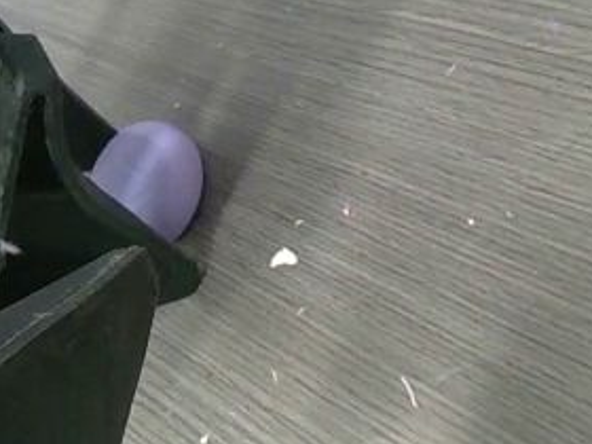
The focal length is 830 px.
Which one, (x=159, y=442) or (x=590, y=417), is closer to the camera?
(x=590, y=417)

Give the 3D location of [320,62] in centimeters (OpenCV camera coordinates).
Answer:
(0.9, -5.6, 28.8)

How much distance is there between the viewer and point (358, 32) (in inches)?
11.05

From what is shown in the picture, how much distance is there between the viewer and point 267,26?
0.31 meters

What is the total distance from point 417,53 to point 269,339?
0.337 feet

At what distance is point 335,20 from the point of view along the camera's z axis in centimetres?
28.9

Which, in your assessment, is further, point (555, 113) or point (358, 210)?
point (358, 210)

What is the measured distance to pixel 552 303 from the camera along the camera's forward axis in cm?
21.4

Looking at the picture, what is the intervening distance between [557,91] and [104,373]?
15.2 centimetres

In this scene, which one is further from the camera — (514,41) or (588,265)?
(514,41)

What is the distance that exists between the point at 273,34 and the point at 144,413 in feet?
0.46

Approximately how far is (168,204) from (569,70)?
0.14 meters

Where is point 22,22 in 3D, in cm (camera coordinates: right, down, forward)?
(-13.3, -9.8, 41.8)

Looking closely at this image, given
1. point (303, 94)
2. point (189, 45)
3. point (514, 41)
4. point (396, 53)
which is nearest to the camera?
point (514, 41)

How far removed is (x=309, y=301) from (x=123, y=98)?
0.14 m

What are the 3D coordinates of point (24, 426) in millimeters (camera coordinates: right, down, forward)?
(-33, 25, 106)

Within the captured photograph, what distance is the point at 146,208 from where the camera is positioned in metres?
0.30

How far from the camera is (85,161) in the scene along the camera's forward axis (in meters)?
0.32

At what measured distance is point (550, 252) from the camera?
217 mm

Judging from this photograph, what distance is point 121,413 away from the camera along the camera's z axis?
14.2cm

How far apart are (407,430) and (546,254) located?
6.2 cm

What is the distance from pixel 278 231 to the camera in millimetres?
279

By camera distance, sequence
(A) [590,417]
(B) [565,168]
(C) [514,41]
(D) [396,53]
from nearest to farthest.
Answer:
(A) [590,417] < (B) [565,168] < (C) [514,41] < (D) [396,53]
